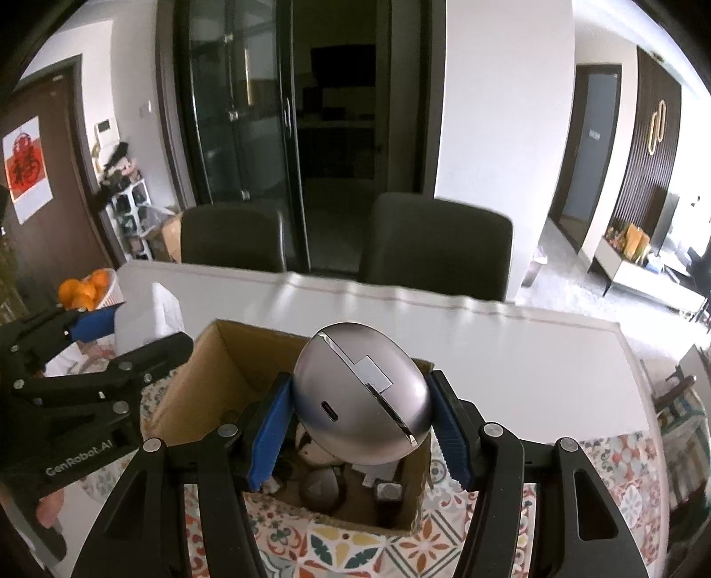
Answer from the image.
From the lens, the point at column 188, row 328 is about 0.46 m away.
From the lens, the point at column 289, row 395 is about 0.11 m away.
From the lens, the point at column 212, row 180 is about 1.44 m away.
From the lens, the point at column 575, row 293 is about 1.68 m away.
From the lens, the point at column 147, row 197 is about 1.39 m away.
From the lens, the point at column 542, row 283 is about 1.75 m away.
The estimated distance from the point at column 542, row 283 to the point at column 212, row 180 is 2.44 m.
